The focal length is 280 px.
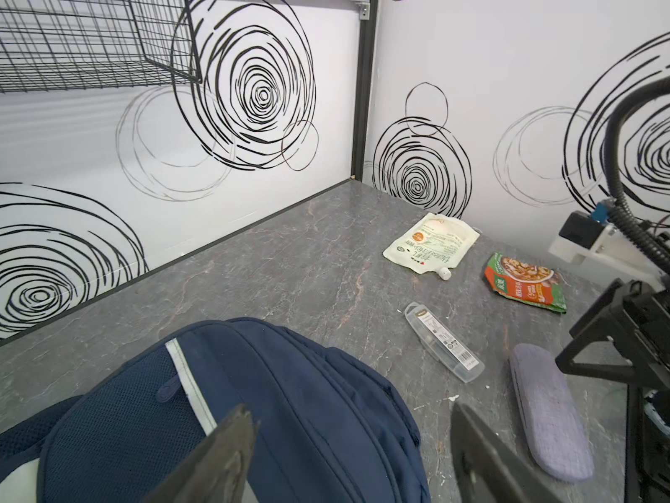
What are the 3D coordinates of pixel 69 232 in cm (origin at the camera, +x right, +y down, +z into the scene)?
(-42.0, -2.8, 47.6)

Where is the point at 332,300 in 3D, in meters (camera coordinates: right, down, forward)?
(-0.003, 0.081, 0.497)

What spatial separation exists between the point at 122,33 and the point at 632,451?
0.836 meters

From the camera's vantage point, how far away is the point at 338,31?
0.680 m

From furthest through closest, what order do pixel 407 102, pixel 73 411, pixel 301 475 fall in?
1. pixel 407 102
2. pixel 73 411
3. pixel 301 475

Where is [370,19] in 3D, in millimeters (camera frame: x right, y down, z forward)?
(92, -538, 702)

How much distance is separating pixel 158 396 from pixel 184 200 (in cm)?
43.3

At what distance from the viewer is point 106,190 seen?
0.489 m

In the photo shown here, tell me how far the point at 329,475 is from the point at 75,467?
0.179 meters

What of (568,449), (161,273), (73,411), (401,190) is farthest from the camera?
(401,190)

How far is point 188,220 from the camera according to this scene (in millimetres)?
602

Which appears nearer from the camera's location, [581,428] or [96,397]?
[96,397]

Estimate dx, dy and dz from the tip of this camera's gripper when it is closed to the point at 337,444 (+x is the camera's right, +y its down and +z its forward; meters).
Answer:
(-0.003, 0.081, 0.114)

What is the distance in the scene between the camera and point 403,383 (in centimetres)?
38.3

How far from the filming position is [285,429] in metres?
0.207

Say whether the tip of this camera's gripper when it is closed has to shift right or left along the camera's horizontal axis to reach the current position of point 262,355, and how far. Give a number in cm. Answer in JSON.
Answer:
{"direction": "left", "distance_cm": 6.5}

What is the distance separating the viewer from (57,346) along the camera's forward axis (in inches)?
16.76

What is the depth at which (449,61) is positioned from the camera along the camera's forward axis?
630 mm

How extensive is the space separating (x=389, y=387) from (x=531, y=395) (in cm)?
18.9

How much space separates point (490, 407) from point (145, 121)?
66.6 cm

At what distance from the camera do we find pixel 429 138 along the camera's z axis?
0.730 meters

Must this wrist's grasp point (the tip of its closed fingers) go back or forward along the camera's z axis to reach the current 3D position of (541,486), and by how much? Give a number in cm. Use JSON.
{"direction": "back", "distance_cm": 3.6}

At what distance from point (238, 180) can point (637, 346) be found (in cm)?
67.2

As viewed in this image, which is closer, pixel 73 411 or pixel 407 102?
pixel 73 411

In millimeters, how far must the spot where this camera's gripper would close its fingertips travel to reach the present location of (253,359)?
163

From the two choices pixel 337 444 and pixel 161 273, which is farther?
pixel 161 273

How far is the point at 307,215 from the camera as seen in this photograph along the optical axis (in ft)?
2.331
